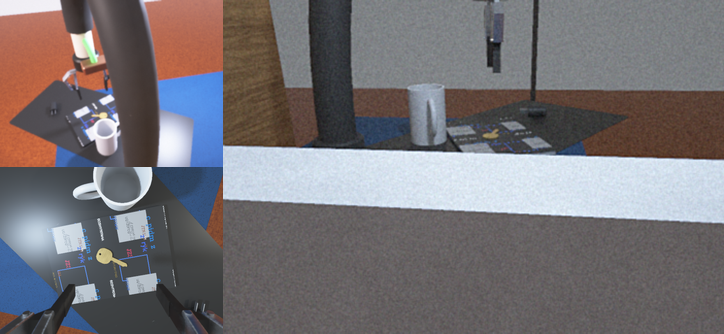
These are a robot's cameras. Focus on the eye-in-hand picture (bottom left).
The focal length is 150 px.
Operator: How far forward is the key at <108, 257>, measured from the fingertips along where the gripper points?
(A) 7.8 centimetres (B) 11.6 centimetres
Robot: (B)
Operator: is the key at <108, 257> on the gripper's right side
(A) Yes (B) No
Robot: (B)
